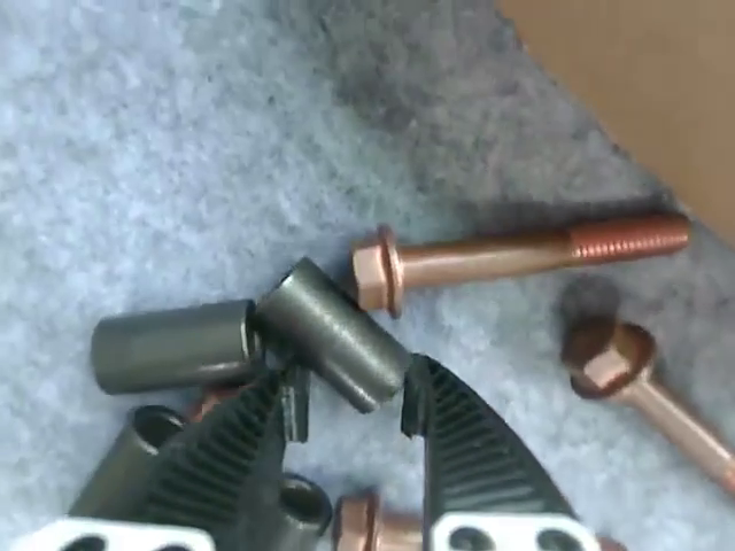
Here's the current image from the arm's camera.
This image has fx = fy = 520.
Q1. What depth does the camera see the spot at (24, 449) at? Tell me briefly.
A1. The z-distance from the camera to the spot at (24, 449) is 5.0 inches.

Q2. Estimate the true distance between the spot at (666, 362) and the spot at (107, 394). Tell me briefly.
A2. Measured in 3D, the distance from the spot at (666, 362) to the spot at (107, 394) is 5.1 inches.

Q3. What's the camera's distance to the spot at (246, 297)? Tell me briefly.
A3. Measured from the camera, the spot at (246, 297) is 4.8 inches away.

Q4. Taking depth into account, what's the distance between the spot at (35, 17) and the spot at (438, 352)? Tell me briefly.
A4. The straight-line distance between the spot at (35, 17) and the spot at (438, 352) is 4.6 inches.

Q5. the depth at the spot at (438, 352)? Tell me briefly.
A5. Measured from the camera, the spot at (438, 352) is 4.9 inches away.

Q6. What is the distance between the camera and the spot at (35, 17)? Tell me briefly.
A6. The spot at (35, 17) lies at roughly 4.4 inches from the camera.

